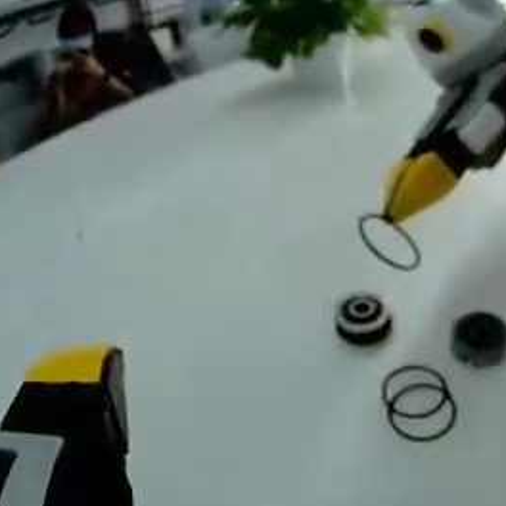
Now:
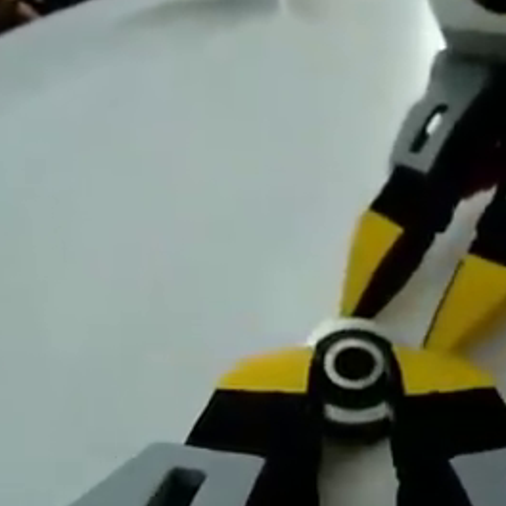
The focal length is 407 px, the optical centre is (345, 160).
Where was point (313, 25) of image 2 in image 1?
[367, 113]
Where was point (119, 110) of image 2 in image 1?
[234, 189]
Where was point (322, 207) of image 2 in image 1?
[361, 247]
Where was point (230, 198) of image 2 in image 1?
[311, 243]
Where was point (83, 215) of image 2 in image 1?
[225, 254]
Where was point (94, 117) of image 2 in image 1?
[217, 194]
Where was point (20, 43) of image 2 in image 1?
[129, 124]
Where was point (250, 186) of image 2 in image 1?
[322, 236]
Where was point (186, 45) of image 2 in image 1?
[273, 134]
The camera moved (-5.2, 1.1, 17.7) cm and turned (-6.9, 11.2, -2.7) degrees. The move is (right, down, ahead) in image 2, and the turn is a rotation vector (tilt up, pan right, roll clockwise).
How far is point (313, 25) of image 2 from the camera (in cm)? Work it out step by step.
In image 1: (367, 113)
Lens distortion: too large to triangulate
Depth ≈ 54.1 cm
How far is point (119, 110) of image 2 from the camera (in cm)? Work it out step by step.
In image 1: (234, 189)
Lens distortion: too large to triangulate
Depth ≈ 31.2 cm
